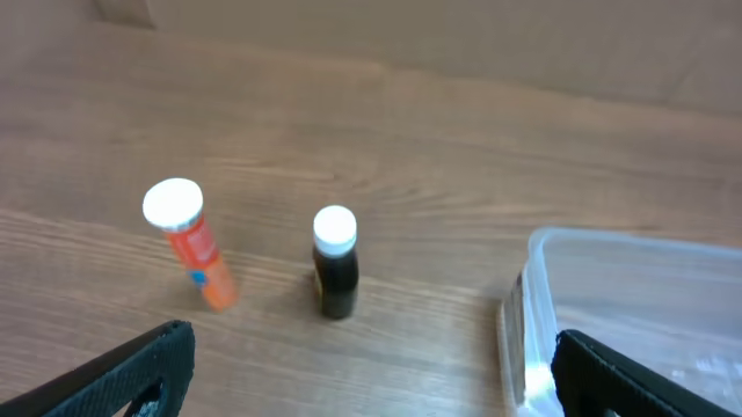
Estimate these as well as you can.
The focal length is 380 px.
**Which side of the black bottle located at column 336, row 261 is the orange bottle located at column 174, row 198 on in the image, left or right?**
left

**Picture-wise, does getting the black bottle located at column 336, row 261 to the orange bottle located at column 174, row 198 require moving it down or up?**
up

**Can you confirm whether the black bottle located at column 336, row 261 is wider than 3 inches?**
no

